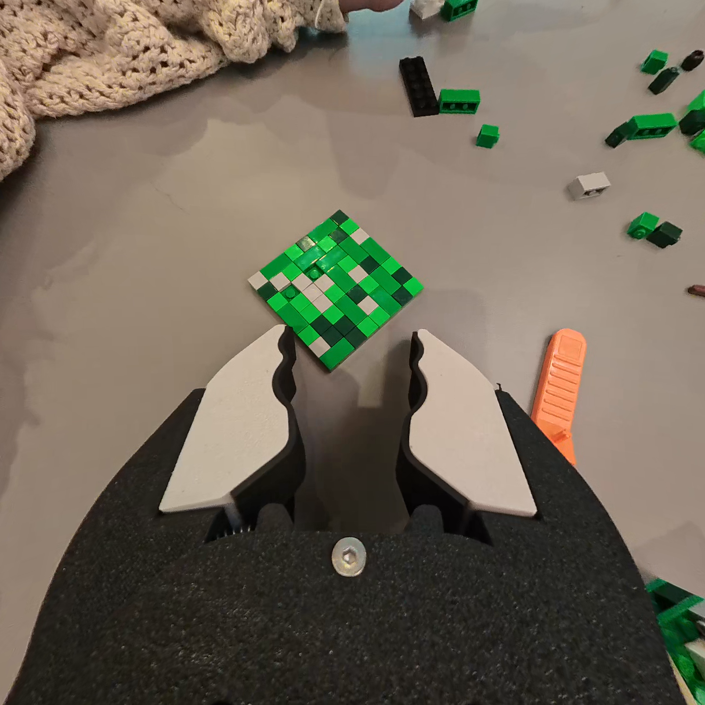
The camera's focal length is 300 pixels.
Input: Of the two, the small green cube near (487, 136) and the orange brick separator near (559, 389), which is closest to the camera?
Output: The orange brick separator
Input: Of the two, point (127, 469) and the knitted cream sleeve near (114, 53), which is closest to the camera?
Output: Point (127, 469)
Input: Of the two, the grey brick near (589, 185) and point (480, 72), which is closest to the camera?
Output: The grey brick near (589, 185)
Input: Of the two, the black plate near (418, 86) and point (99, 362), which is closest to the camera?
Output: Point (99, 362)
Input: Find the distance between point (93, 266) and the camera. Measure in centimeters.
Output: About 16.0 centimeters
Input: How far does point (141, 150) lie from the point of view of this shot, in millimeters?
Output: About 182 millimeters
